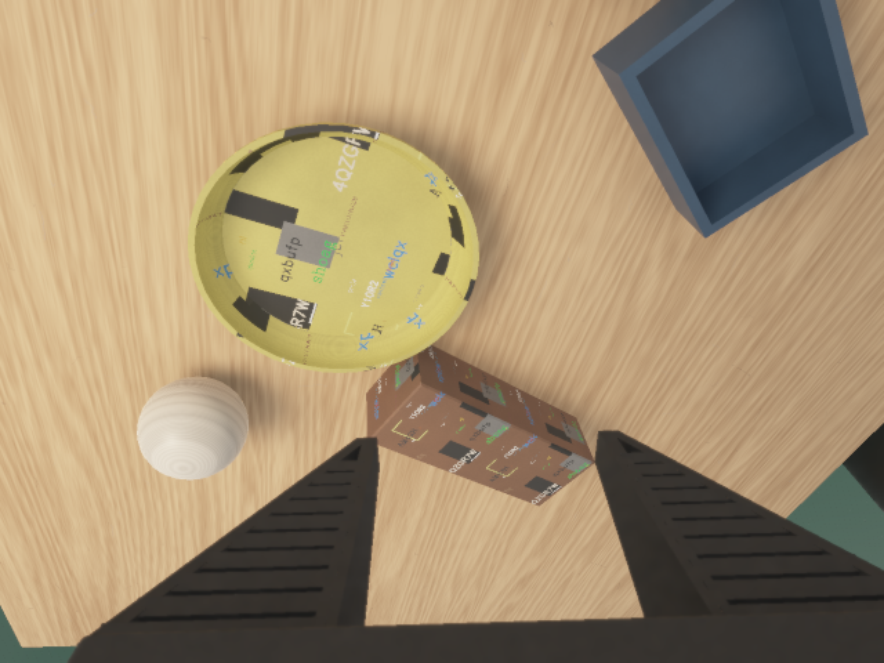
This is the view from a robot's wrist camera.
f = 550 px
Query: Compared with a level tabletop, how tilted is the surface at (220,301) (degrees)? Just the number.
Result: 72
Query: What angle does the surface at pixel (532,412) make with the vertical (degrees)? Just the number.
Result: 0
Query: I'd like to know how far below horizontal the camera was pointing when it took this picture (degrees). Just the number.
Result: 51
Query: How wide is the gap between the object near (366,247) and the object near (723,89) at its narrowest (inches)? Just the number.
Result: 2.3
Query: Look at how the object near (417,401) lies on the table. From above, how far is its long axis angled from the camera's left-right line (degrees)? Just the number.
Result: 37
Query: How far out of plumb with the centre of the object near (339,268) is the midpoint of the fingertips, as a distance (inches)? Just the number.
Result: 1.4
